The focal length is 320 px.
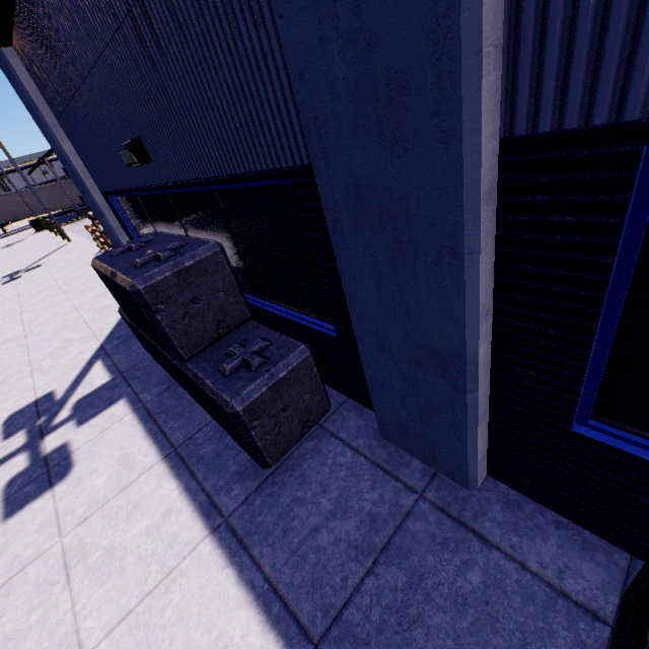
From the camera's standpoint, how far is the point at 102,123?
4512 millimetres

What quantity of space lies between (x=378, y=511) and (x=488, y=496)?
0.88 meters

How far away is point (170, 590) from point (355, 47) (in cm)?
378

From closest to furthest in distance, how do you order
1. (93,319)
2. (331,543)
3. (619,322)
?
(619,322), (331,543), (93,319)

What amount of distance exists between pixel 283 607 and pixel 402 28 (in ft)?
11.1

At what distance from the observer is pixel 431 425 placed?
251 cm

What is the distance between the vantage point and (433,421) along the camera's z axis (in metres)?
2.46

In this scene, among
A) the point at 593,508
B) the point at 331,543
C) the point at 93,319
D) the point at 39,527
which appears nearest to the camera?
the point at 593,508

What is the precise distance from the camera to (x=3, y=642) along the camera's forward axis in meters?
2.61

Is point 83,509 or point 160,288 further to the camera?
point 83,509

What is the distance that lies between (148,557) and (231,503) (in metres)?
0.79

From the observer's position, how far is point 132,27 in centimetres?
277

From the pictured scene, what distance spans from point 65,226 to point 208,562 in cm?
3638

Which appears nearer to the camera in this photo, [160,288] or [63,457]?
[160,288]

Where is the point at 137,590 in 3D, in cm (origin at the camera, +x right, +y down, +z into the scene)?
(-154, 219, 267)

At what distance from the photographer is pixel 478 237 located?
148cm

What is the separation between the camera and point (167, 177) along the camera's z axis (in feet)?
13.1

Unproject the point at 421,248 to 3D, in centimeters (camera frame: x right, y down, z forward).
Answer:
(50, -39, 167)

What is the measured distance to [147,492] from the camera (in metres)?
3.44

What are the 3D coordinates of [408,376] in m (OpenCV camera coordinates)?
(0.61, 0.38, 2.37)

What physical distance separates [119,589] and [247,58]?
4147mm

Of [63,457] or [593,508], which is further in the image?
[63,457]

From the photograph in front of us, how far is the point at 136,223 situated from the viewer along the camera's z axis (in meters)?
6.71
